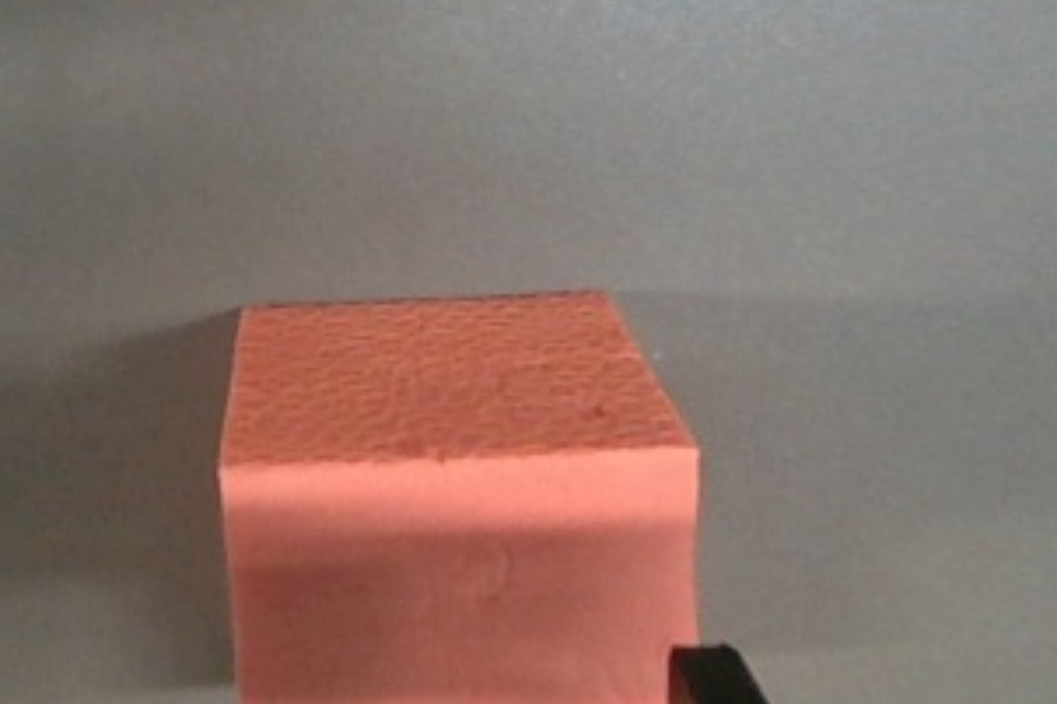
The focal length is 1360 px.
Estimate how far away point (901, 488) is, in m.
0.234
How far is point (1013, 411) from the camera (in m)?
0.231
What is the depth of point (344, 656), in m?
0.174
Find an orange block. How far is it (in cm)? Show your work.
Pixel: (460, 478)
Edges: (233, 604), (691, 585)
Size in pixels = sqrt((691 - 233)**2 + (604 - 585)**2) = 458 px
Real size ~ 5.8 cm
Depth = focal length * real size / size in pixels = 1360 * 5.8 / 458 = 17.2 cm
